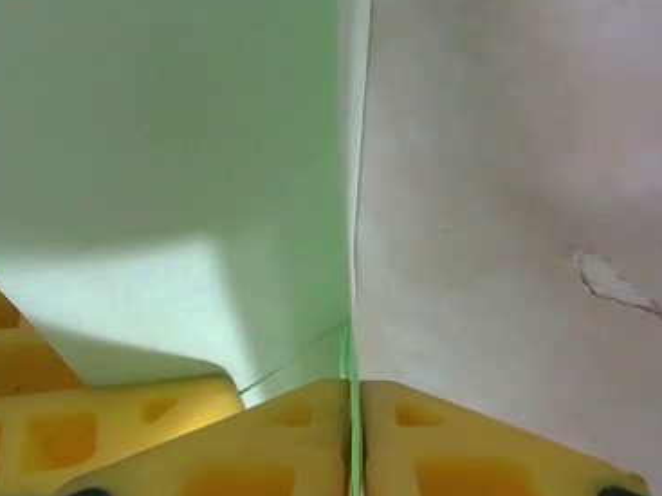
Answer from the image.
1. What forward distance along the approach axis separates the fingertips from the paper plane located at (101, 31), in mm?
9 mm
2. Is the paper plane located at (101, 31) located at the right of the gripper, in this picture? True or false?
False
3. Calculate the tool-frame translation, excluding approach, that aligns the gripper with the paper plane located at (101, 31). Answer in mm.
Left 29 mm, then up 49 mm
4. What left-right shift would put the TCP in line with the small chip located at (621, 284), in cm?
Right 3.3 cm
